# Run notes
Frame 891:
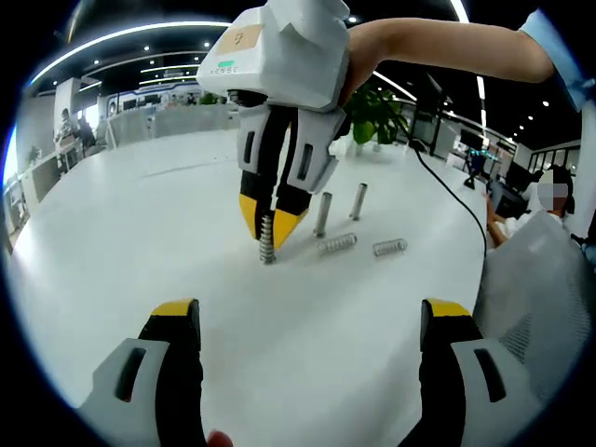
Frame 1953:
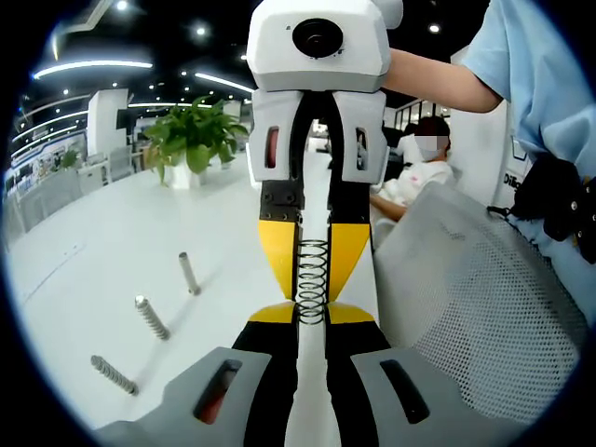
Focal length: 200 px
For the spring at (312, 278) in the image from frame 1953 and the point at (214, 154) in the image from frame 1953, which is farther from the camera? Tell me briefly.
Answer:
Farther: the point at (214, 154) in the image from frame 1953
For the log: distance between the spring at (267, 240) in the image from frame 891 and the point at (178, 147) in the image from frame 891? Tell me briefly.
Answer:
Around 25.5 inches.
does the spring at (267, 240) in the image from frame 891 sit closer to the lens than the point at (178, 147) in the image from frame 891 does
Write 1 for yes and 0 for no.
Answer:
1
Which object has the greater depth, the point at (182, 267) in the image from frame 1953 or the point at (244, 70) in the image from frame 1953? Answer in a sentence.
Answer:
My answer is the point at (244, 70) in the image from frame 1953.
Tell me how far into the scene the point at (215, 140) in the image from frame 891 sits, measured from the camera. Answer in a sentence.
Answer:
I'd say 27.8 inches.
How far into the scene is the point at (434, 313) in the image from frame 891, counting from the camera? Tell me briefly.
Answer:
3.0 inches or so.
